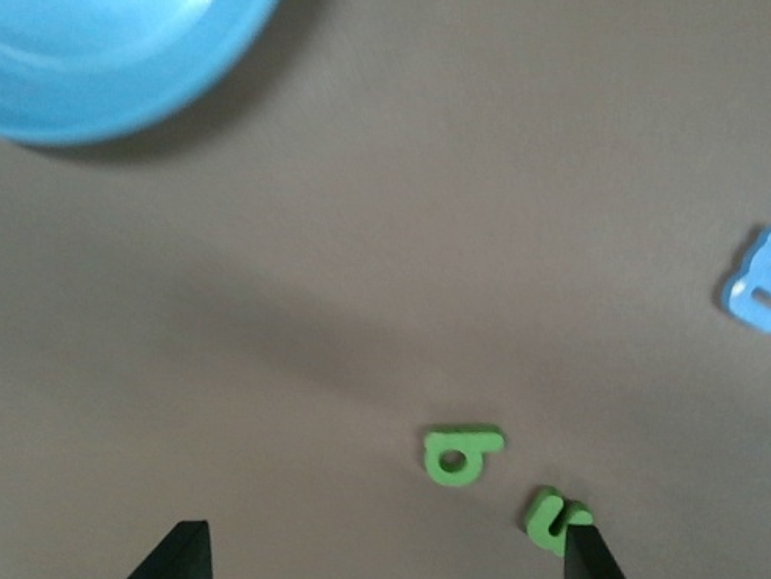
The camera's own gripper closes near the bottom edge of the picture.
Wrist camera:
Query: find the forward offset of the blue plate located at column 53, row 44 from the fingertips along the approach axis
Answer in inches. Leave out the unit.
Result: 2.8
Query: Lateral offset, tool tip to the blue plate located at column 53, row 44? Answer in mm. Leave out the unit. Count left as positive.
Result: +127
